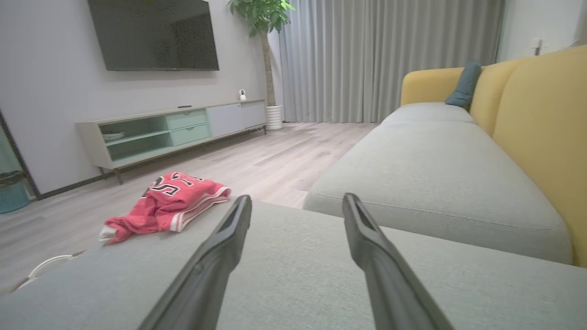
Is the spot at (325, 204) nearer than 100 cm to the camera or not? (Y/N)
Y.
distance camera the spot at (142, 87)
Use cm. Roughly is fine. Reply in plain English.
The z-distance from the camera to the spot at (142, 87) is 213 cm.
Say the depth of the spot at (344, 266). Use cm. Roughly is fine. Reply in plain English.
The spot at (344, 266) lies at roughly 29 cm from the camera.
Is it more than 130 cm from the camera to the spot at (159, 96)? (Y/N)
Y.
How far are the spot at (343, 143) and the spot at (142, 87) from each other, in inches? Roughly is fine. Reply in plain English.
Between the spot at (343, 143) and the spot at (142, 87), the distance is 81 in.
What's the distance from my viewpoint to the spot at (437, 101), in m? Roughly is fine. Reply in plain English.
The distance from the camera to the spot at (437, 101) is 2.23 m.
